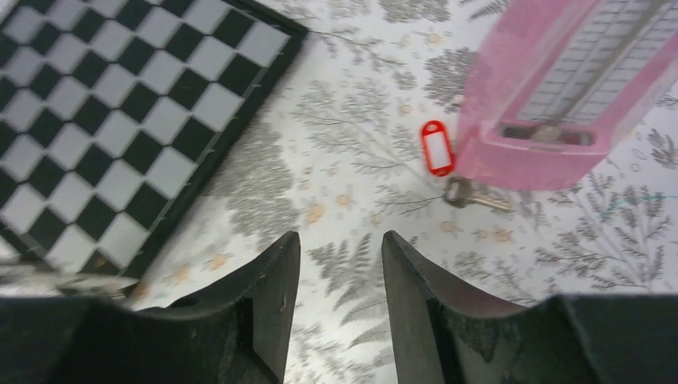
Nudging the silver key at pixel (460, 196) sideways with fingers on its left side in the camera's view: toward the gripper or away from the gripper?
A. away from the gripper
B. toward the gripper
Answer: A
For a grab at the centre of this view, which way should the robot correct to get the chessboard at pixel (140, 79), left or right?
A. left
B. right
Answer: A
